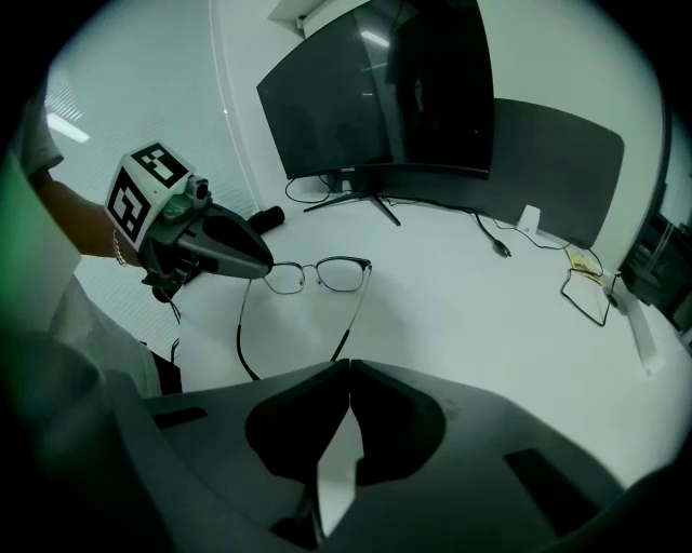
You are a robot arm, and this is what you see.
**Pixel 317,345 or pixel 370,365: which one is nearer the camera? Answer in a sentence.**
Between pixel 317,345 and pixel 370,365, the one more in the foreground is pixel 370,365.

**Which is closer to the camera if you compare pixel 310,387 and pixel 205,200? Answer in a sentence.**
Looking at pixel 310,387 and pixel 205,200, what sits nearer the lens is pixel 310,387.

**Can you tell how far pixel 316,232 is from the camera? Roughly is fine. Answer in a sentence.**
In camera coordinates, pixel 316,232 has a depth of 363 mm.

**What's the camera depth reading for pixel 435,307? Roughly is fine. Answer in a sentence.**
Along the camera's viewing axis, pixel 435,307 is 166 mm out.

